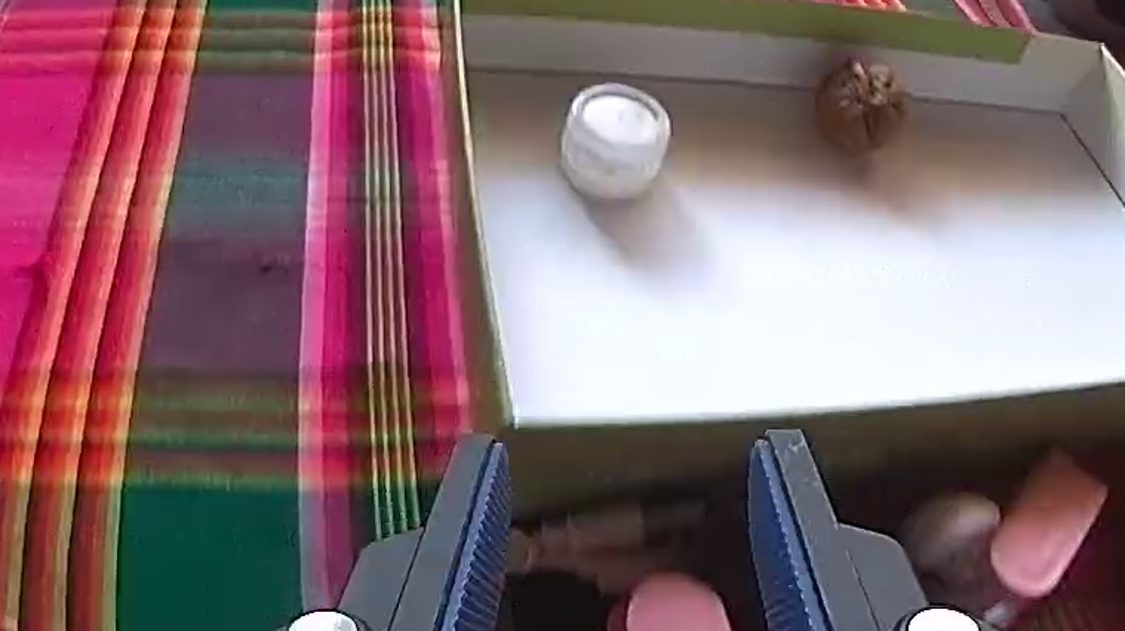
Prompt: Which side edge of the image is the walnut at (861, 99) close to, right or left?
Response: right

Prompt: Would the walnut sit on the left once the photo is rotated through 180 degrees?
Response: yes

